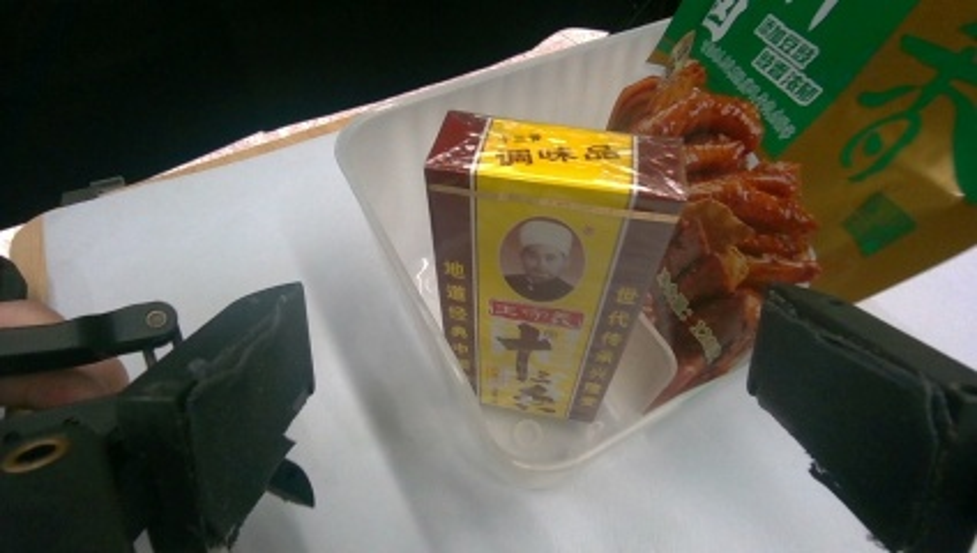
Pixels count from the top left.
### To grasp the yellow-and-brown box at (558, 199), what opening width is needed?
about 5.7 cm

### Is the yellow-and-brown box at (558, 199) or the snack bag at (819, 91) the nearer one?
the yellow-and-brown box

